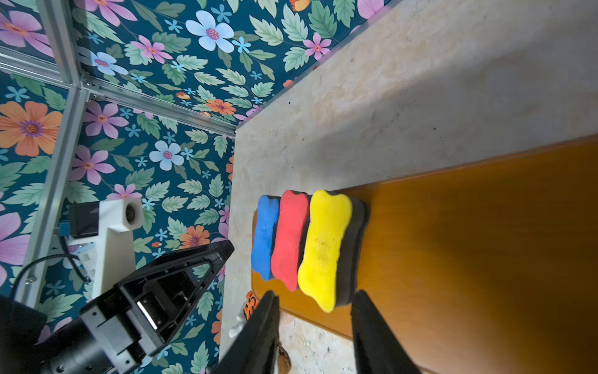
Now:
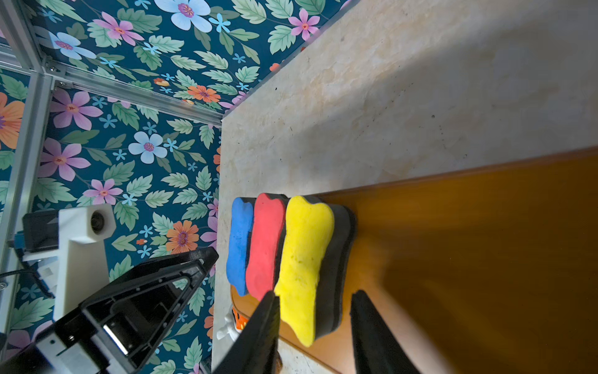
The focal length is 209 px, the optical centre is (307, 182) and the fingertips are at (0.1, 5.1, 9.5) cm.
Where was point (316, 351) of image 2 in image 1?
[336, 320]
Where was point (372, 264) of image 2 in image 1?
[383, 244]
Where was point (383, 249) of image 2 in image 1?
[393, 231]
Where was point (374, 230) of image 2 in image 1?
[385, 217]
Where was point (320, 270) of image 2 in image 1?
[340, 249]
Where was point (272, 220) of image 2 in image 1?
[297, 212]
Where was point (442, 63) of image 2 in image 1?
[442, 83]
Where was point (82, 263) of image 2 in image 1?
[116, 250]
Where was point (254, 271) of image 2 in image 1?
[279, 257]
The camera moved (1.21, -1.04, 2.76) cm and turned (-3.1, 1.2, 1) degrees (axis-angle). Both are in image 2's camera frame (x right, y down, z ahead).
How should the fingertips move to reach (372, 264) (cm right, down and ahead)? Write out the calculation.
Same point in image 1: (383, 244)
Lens distortion: small
With the camera's turn undone = (383, 244) rotated by (3.1, -1.2, -1) degrees = (378, 230)
Disparity in y = 230 - 264 = -34 px
Pixels from centre = 230 - 182 = 48 px
Depth = (focal length * move down - pixels from centre * move ahead) / disparity = (209 * (-1.04) - 48 * 2.76) / (-34) = (-217.36 - 132.48) / (-34) = -349.84 / (-34) = 10.3 cm
Right of the camera: about 3.2 cm
Down from the camera: about 3.8 cm
Offset = (right, down, depth) - fingertips = (3.2, 3.8, 10.3) - (0.1, 5.1, 9.5) = (3.1, -1.3, 0.8) cm
Between the fingers? maybe
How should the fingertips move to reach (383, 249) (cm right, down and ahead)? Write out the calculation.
Same point in image 1: (393, 231)
Lens distortion: small
With the camera's turn undone = (393, 231) rotated by (3.1, -1.2, -1) degrees = (388, 217)
Disparity in y = 217 - 249 = -32 px
Pixels from centre = 217 - 182 = 35 px
Depth = (focal length * move down - pixels from centre * move ahead) / disparity = (209 * (-1.04) - 35 * 2.76) / (-32) = (-217.36 - 96.6) / (-32) = -313.96 / (-32) = 9.8 cm
Right of the camera: about 3.6 cm
Down from the camera: about 2.9 cm
Offset = (right, down, depth) - fingertips = (3.6, 2.9, 9.8) - (0.1, 5.1, 9.5) = (3.5, -2.2, 0.3) cm
Between the fingers? maybe
